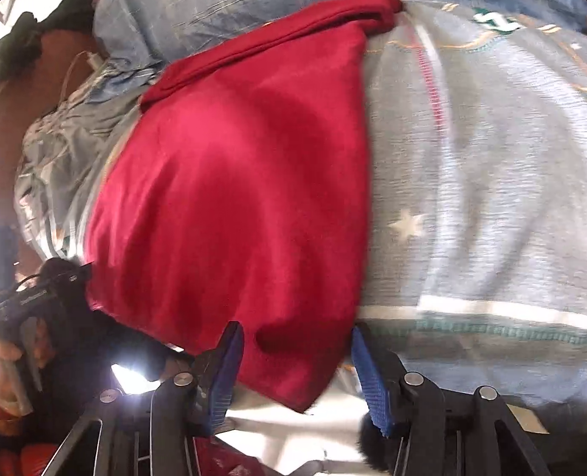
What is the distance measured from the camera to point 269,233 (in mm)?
128

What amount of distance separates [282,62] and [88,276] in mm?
290

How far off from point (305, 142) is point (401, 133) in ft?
0.167

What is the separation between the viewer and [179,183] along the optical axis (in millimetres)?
175

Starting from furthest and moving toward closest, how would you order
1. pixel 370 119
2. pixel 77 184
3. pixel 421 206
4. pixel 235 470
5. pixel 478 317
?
pixel 77 184
pixel 235 470
pixel 370 119
pixel 421 206
pixel 478 317

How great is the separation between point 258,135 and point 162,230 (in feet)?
0.313

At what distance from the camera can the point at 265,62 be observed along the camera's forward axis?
0.212 m

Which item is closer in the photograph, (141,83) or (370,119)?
(370,119)

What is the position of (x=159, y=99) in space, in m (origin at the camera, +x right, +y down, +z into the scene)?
(-0.200, -0.214, 0.320)

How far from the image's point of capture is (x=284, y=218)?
12.3 cm

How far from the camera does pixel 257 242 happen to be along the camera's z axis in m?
0.134

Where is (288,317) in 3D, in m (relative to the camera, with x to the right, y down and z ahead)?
(-0.002, 0.035, 0.114)

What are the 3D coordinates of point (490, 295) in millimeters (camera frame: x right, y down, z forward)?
(78, 21, 81)

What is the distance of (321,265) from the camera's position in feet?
0.375

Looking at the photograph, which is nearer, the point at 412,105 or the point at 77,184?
the point at 412,105

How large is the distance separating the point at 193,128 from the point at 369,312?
17.8 cm

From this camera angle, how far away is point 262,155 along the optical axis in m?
0.139

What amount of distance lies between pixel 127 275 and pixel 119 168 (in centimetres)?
15.4

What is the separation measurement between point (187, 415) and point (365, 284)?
0.087 m

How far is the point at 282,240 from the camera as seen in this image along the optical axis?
12.2 centimetres

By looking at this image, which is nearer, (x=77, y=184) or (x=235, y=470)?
(x=235, y=470)

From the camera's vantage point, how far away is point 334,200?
0.119 m

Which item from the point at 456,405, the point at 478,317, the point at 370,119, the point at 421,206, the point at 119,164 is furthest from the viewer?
the point at 119,164
